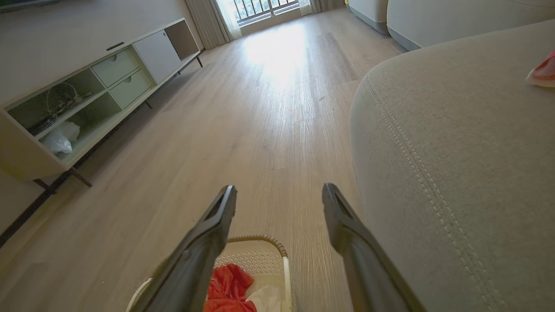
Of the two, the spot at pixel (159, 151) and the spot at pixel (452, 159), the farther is the spot at pixel (159, 151).
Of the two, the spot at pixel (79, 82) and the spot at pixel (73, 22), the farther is the spot at pixel (73, 22).
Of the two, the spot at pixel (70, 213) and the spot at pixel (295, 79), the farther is the spot at pixel (295, 79).
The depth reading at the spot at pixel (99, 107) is 1.36 m.
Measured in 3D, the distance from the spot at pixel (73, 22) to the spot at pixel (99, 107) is 0.70 m.
